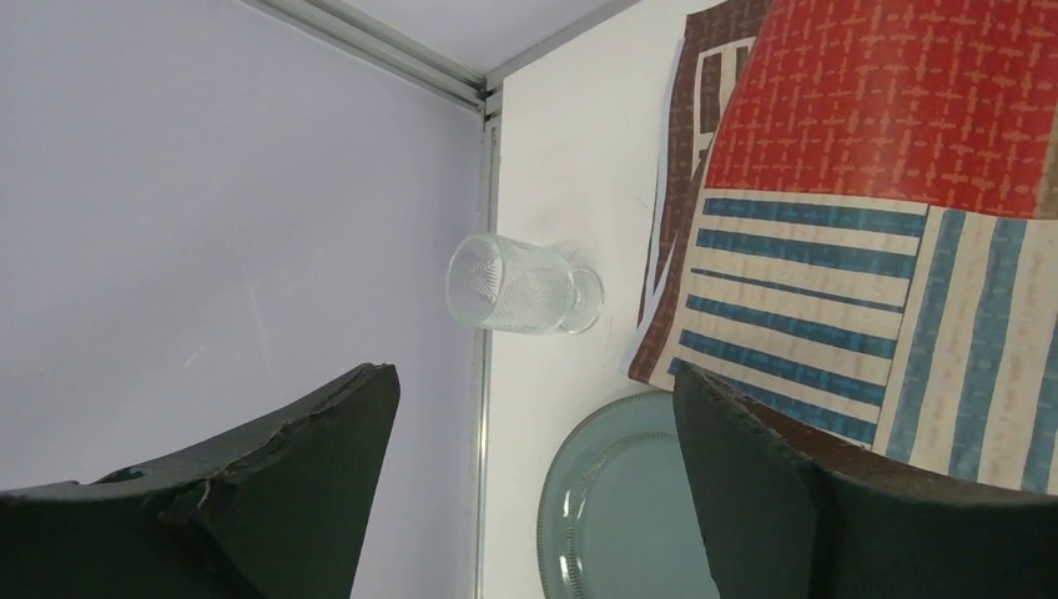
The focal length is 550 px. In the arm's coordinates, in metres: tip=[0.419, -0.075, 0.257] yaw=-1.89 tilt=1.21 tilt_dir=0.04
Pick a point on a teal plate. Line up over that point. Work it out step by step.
Teal plate: pixel (616, 501)
Spot straight below the gripper: (807, 411)
Gap right in the picture ≈ -0.143 m
Gap up in the picture ≈ -0.064 m
Picture right, in the arm's axes = (cos(yaw), sin(yaw)) = (cos(-1.89), sin(-1.89)) = (-0.314, -0.949)
Picture up, in the arm's axes = (-sin(yaw), cos(yaw)) = (0.949, -0.314)
Move = gap right × picture right + gap up × picture up = -0.143 × (-0.314, -0.949) + (-0.064) × (0.949, -0.314) = (-0.016, 0.156) m
New position = tip + move = (0.419, -0.075) + (-0.016, 0.156) = (0.403, 0.081) m
Distance to move = √((-0.016)² + 0.156²) = 0.157 m
Lined up before moving (within 0.02 m)? 0.157 ≥ 0.02, so no
